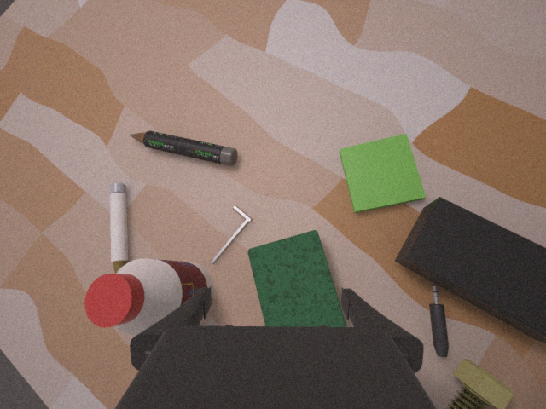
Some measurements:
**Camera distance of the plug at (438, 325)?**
About 23 cm from the camera.

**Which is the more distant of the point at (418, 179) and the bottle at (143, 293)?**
The more distant is the point at (418, 179).

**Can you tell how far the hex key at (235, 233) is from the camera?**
Depth: 28 cm.

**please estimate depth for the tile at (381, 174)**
26 cm from the camera.

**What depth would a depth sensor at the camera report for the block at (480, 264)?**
Its depth is about 21 cm.

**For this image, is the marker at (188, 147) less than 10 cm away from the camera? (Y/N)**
N

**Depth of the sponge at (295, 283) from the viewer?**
Around 23 cm.

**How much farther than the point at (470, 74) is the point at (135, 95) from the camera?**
Roughly 6 cm farther from the camera.

